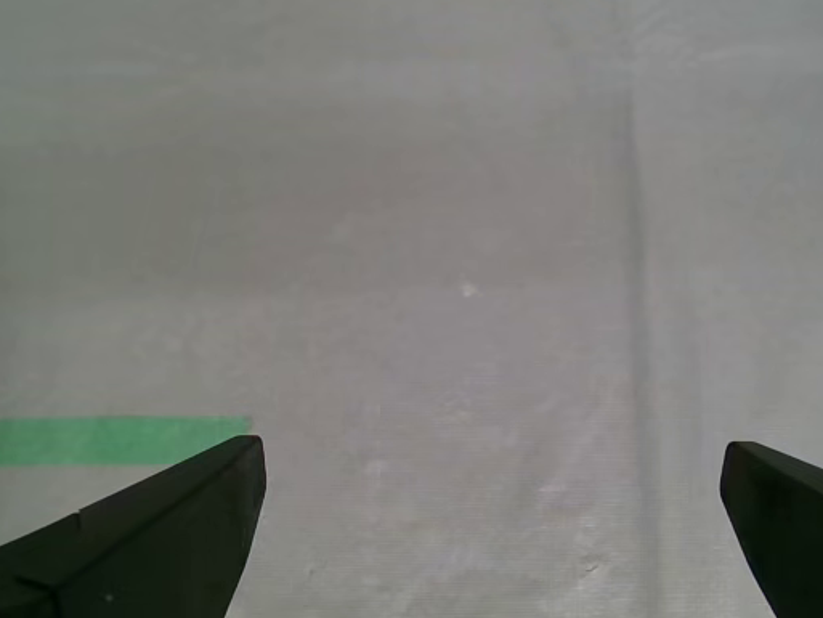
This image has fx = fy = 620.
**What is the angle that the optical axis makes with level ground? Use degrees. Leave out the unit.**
79

